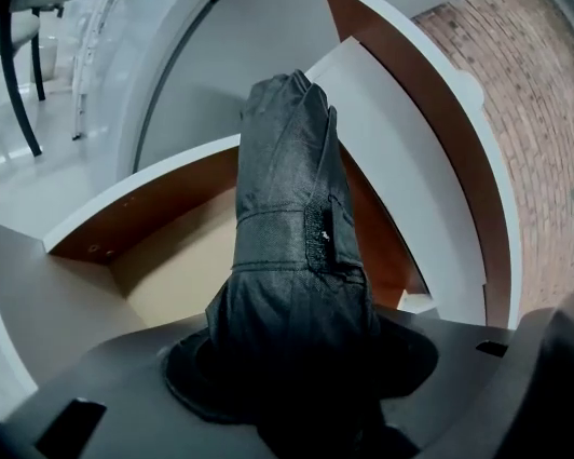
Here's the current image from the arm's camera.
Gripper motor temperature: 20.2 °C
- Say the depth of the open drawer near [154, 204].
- 0.128 metres
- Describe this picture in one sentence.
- A folded black umbrella is held by a dark gripper above an open drawer with brown sides, with a brick-patterned surface and chair legs visible in the background.
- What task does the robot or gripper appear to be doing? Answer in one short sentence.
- It seems to be putting a folded umbrella into a drawer or taking it out.
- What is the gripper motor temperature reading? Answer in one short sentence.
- The gripper motor temperature is 20.2 °C.
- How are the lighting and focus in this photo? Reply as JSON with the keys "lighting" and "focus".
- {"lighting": "indoor light, with the lower part of the view dark", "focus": "somewhat soft"}
